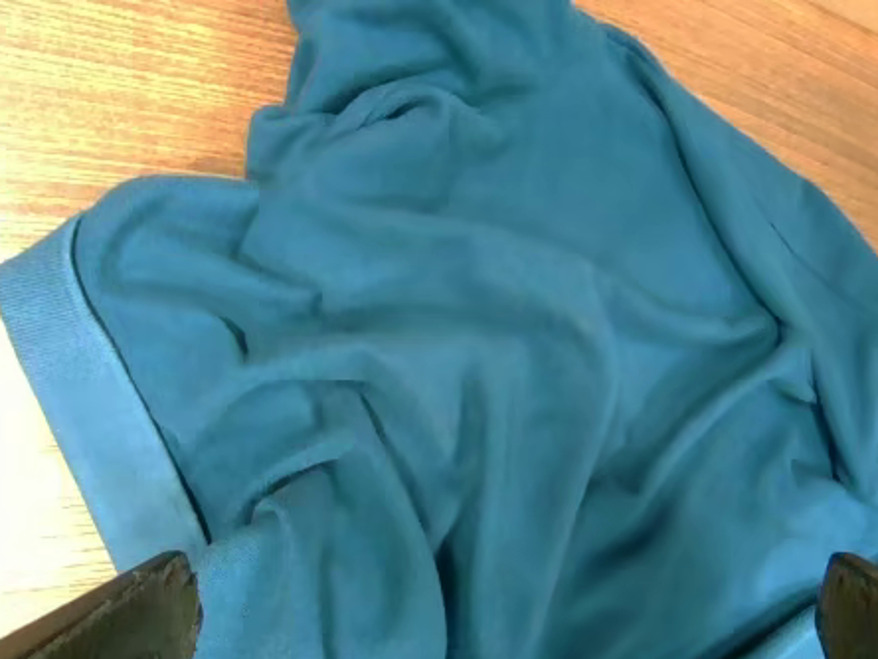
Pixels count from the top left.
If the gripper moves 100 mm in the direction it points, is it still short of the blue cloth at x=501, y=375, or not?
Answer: Yes
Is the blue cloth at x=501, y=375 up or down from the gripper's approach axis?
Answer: Down
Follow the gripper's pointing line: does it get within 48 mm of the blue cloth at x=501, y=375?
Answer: No
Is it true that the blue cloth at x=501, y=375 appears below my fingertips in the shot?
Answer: No
